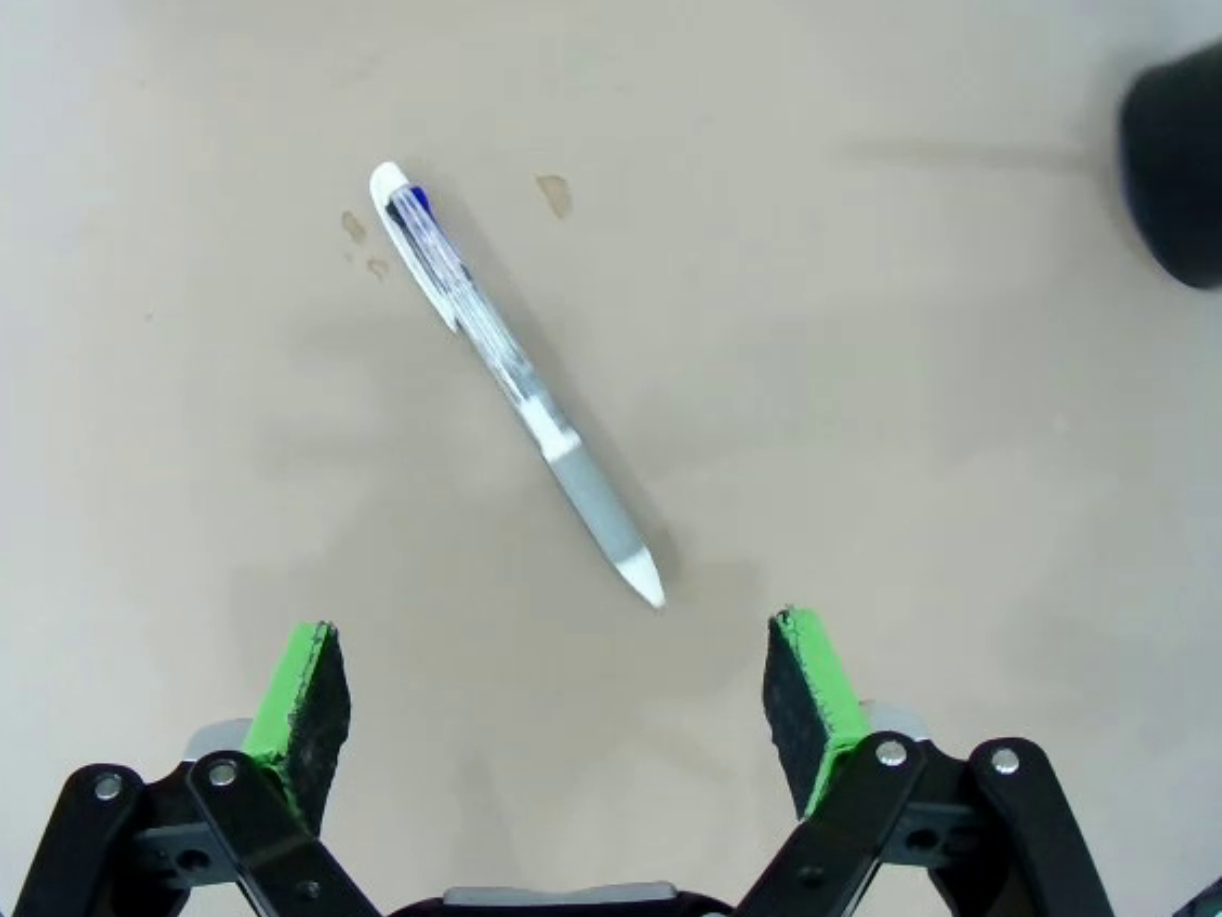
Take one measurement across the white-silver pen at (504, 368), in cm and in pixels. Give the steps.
Real span ≈ 14.0 cm
Edges: (377, 170), (657, 607)
Span in pixels = √((657 − 377)² + (607 − 170)²) = 519 px
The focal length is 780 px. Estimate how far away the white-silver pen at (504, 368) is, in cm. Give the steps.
Distance = focal length × real span ÷ span in pixels = 780 × 14.0 ÷ 519 = 21.0 cm
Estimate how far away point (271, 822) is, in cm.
8.3
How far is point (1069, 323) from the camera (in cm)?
19.6
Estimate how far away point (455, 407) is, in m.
0.211
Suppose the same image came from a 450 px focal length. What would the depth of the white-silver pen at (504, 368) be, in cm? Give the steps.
Distance = focal length × real span ÷ span in pixels = 450 × 14.0 ÷ 519 = 12.1 cm
